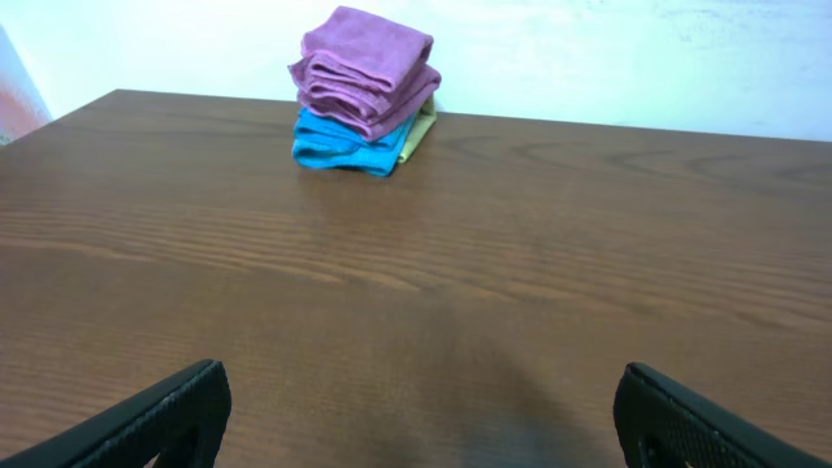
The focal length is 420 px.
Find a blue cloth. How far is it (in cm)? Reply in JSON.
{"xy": [330, 147], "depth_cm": 45.2}
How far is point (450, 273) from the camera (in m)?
0.35
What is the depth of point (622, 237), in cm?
38.9
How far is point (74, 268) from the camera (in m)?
0.34
